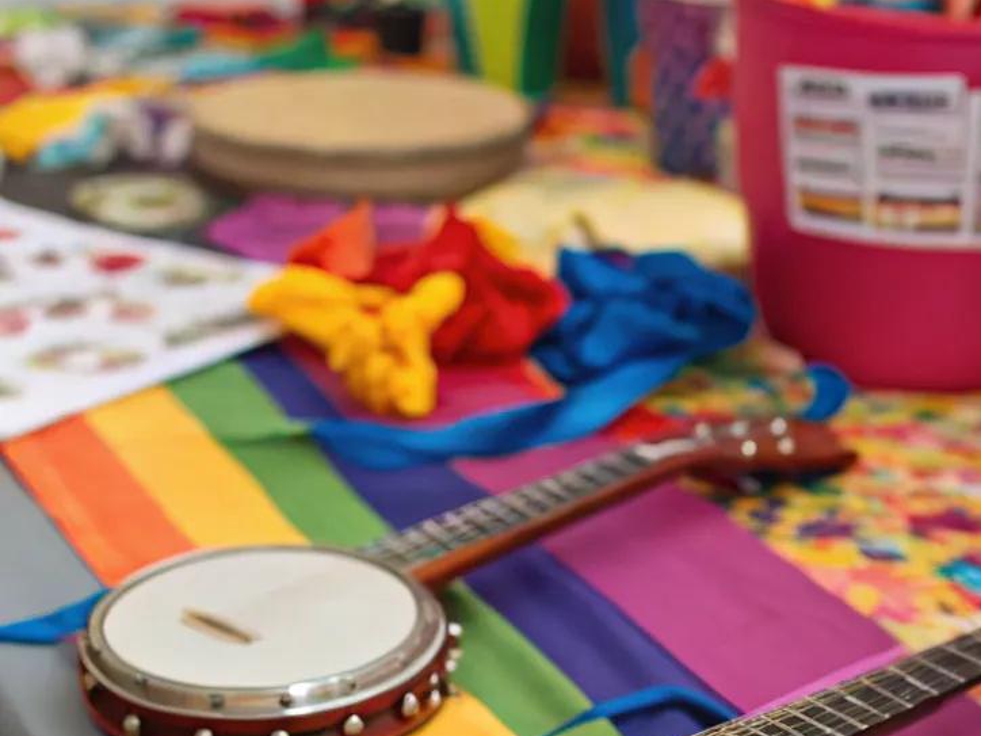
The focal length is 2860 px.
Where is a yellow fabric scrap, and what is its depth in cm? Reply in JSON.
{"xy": [366, 331], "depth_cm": 127.6}
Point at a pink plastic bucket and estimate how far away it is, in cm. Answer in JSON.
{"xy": [935, 180], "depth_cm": 125.3}
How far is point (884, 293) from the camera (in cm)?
129.4
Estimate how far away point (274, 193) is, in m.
1.477
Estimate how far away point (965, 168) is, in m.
1.246
